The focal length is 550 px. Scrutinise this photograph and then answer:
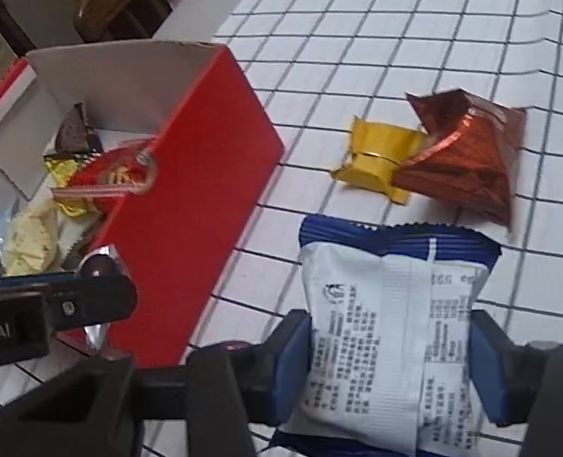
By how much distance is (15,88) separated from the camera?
483 millimetres

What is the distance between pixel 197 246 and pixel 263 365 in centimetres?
25.6

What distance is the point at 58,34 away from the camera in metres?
2.041

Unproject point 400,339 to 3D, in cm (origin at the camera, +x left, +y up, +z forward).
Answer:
(-3.0, -2.9, 13.8)

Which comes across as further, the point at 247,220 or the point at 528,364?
the point at 247,220

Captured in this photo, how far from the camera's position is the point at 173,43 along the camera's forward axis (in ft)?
1.224

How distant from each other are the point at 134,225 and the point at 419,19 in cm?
31.7

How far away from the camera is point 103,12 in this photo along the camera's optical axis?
2.570 ft

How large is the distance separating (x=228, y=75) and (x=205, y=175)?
6.7cm

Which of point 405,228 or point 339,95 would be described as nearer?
point 405,228

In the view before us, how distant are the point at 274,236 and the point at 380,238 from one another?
0.755ft

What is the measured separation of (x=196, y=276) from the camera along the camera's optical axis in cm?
35.9

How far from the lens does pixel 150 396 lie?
0.096 m

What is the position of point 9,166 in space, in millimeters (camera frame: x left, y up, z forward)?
(277, 56, 498)

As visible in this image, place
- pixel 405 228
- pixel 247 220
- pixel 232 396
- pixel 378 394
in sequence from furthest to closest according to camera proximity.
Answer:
pixel 247 220 → pixel 405 228 → pixel 378 394 → pixel 232 396

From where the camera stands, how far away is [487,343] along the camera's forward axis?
11.1cm

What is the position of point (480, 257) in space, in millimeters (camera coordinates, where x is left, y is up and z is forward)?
(-55, -8, 144)

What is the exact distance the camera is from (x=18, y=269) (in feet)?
1.413

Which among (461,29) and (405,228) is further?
(461,29)

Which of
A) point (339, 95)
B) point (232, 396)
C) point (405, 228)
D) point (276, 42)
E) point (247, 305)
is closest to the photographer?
point (232, 396)

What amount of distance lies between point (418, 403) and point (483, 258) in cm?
4.5

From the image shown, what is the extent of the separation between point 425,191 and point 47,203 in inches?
12.93

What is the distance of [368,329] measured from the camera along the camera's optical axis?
14.2 centimetres
